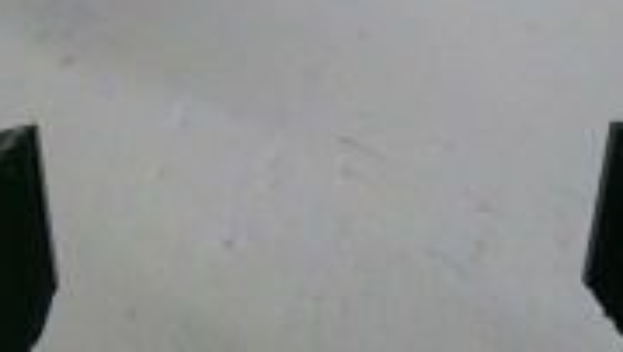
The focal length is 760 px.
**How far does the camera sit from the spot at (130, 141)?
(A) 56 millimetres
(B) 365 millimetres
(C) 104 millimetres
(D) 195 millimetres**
(D)

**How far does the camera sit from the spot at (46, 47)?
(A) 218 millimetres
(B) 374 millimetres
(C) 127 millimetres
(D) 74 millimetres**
(A)

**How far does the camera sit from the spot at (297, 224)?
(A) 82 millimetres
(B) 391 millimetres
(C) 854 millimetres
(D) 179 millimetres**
(D)

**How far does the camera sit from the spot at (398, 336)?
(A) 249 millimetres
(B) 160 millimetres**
(B)

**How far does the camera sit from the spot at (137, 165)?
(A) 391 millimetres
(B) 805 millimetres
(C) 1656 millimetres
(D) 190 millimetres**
(D)

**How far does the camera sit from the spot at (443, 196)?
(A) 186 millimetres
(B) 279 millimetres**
(A)

